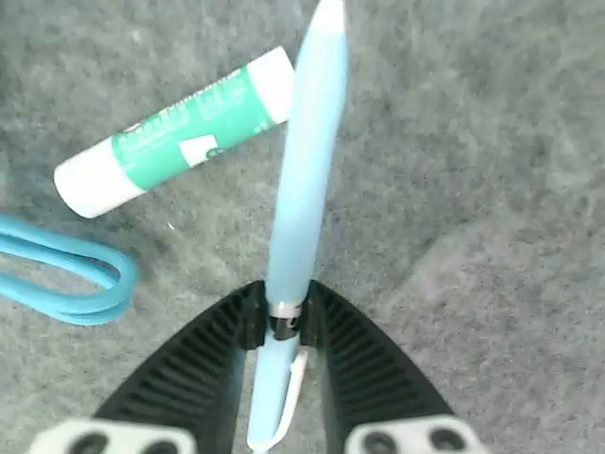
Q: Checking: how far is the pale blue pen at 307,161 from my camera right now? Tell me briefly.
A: Roughly 10.5 cm from the viewpoint.
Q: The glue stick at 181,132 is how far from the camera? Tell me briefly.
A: Around 13.3 cm.
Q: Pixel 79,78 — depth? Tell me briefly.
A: I'd estimate 14.2 cm.
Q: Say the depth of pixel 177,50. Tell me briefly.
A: The camera is 14.0 cm from pixel 177,50.
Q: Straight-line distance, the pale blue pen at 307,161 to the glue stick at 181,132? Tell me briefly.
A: Just about 5.0 cm.
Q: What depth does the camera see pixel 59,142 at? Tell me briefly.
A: Roughly 14.9 cm from the viewpoint.
